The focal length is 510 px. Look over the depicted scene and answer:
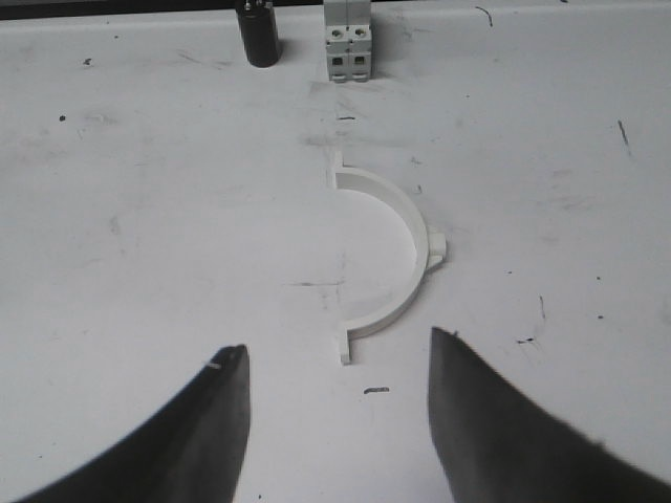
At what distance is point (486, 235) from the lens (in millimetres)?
362

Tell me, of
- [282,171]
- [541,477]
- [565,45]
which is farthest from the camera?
[565,45]

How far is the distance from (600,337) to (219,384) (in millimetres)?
299

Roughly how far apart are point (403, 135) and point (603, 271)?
6.80 inches

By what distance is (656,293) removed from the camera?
336 mm

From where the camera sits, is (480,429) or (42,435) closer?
(480,429)

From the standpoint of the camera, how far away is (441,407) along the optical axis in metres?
0.105

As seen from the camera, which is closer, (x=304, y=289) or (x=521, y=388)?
(x=521, y=388)

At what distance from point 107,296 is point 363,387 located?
0.600 feet

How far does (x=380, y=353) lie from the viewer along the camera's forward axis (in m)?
0.326

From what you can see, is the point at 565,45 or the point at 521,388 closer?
the point at 521,388

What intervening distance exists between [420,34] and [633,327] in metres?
0.292

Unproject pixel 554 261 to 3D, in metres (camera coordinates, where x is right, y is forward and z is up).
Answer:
(0.149, 0.350, -0.015)

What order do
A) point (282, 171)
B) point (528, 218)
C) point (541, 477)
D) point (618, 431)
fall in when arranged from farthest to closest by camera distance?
1. point (282, 171)
2. point (528, 218)
3. point (618, 431)
4. point (541, 477)

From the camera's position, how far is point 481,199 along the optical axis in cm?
37.6

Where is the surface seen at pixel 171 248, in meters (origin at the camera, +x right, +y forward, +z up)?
(-0.114, 0.368, -0.007)

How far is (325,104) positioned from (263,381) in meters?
0.228

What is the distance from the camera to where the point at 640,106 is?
40.9 cm

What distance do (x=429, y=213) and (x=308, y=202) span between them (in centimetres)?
8.8

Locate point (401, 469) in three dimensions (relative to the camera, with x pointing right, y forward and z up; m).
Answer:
(0.039, 0.294, -0.130)

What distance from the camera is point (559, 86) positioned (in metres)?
0.422

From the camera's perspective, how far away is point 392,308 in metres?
0.324

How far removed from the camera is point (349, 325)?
321mm
